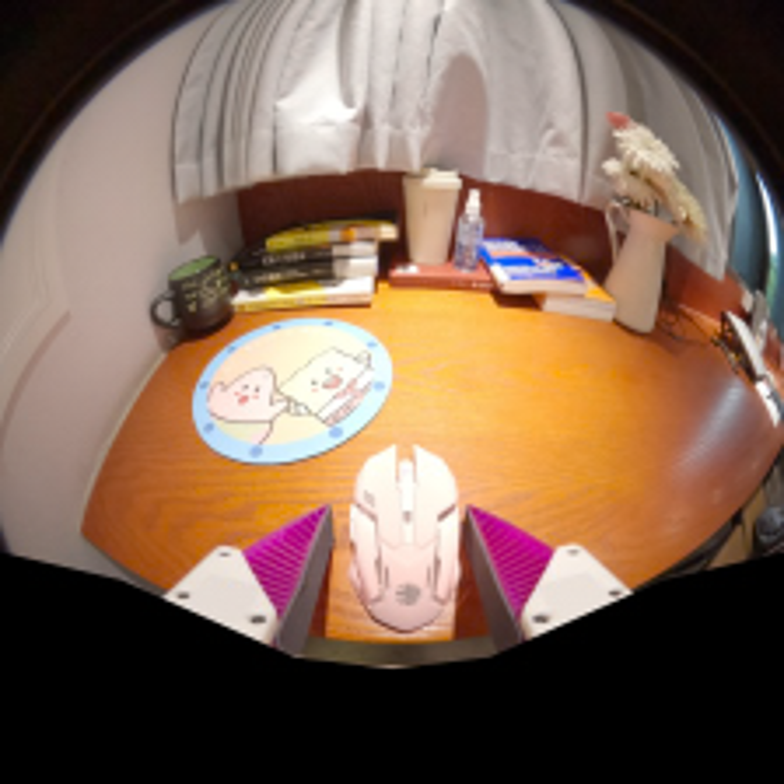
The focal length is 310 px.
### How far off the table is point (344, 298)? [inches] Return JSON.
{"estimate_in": 0.6}

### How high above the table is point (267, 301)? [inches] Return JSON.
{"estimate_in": 0.6}

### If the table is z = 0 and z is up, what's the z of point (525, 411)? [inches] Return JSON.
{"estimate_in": 0.0}

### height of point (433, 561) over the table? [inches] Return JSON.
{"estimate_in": 1.5}

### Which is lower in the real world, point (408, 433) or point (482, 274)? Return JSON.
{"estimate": "point (408, 433)"}

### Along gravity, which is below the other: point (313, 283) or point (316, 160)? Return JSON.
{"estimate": "point (313, 283)"}

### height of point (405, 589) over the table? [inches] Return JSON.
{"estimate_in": 1.3}

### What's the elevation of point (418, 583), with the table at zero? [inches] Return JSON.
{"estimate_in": 1.3}

